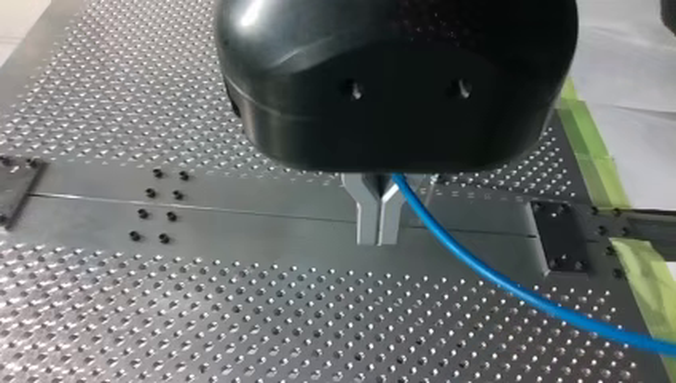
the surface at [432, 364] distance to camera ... 0.457m
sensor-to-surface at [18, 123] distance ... 0.599m
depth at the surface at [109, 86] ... 0.658m
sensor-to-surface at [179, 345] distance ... 0.445m
